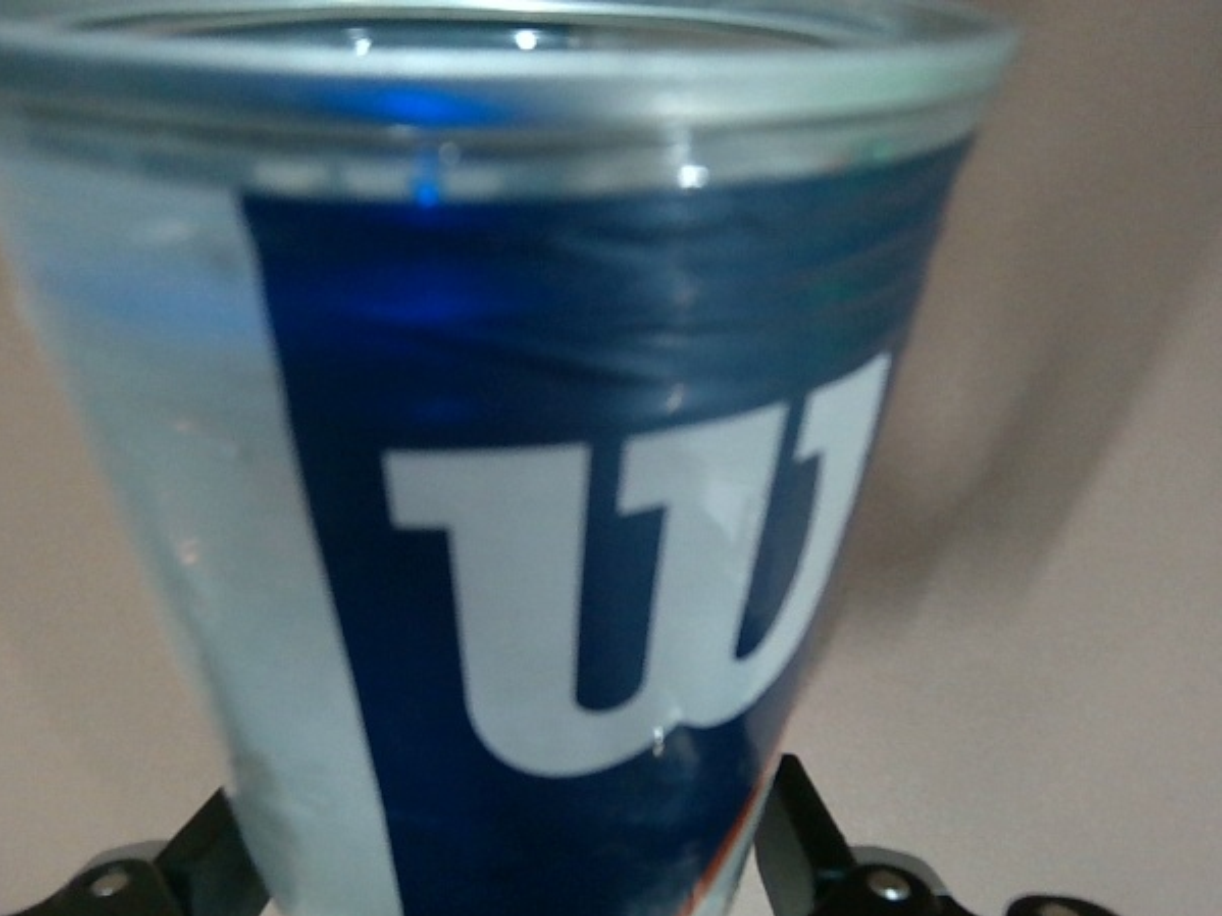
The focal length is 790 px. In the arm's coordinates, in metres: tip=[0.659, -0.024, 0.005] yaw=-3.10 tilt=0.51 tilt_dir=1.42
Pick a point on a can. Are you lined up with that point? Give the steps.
Can: at (472, 327)
Going straight down, the gripper lands at: (534, 751)
Error right in the image ≈ -0.001 m
Error up in the image ≈ 0.105 m
Image right, in the arm's axes = (cos(yaw), sin(yaw)) = (cos(-3.10), sin(-3.10)) = (-0.999, -0.042)
Image up, in the arm's axes = (-sin(yaw), cos(yaw)) = (0.042, -0.999)
Move = error right × image right + error up × image up = -0.001 × (-0.999, -0.042) + 0.105 × (0.042, -0.999) = (0.005, -0.105) m
New position = tip + move = (0.659, -0.024) + (0.005, -0.105) = (0.664, -0.129) m
Length of the move = √(0.005² + (-0.105)²) = 0.105 m
Lined up (within 0.02 m)? 0.105 ≥ 0.02, so no
